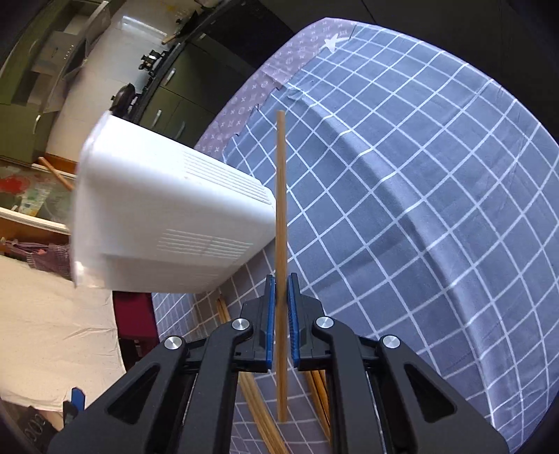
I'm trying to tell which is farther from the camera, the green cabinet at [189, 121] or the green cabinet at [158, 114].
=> the green cabinet at [189, 121]
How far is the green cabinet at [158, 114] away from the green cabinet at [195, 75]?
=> 39.3cm
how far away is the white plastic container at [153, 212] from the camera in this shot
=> 10.6cm
